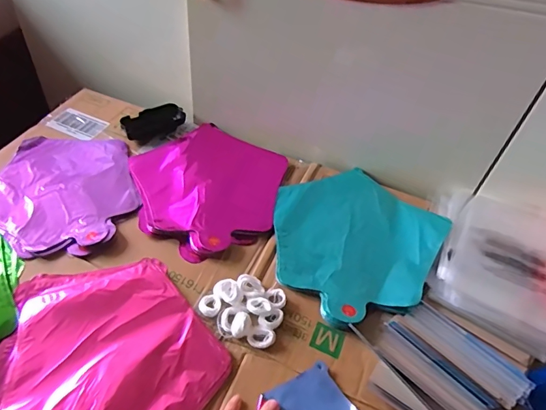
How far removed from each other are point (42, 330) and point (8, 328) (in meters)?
0.039

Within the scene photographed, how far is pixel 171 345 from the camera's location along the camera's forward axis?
46.4cm

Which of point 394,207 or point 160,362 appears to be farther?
point 394,207

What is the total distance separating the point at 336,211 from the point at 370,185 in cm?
8.6

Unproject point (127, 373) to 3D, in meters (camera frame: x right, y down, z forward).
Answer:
(-0.155, 0.179, 0.437)

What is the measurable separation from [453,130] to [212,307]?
0.453 metres

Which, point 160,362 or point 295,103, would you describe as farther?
point 295,103

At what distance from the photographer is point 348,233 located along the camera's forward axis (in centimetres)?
60.2

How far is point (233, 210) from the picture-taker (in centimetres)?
60.7

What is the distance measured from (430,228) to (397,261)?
0.079 metres

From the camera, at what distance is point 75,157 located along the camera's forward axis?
2.134ft

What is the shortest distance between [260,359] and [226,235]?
16.9 centimetres

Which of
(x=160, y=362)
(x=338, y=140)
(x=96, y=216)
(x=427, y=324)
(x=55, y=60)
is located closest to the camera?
(x=160, y=362)

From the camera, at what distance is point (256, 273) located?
0.554 m

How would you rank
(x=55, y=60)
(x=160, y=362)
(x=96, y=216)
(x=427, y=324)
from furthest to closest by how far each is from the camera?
(x=55, y=60) → (x=96, y=216) → (x=427, y=324) → (x=160, y=362)

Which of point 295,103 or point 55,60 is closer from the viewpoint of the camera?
point 295,103

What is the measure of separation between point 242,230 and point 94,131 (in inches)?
13.73

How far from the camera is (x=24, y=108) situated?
1173mm

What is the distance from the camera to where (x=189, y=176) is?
0.646 metres

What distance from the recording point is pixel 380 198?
25.89 inches

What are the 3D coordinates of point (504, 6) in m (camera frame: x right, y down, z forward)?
(0.306, -0.267, 0.624)

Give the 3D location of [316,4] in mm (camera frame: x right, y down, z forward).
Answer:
(58, -283, 611)

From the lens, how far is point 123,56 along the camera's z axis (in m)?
1.279
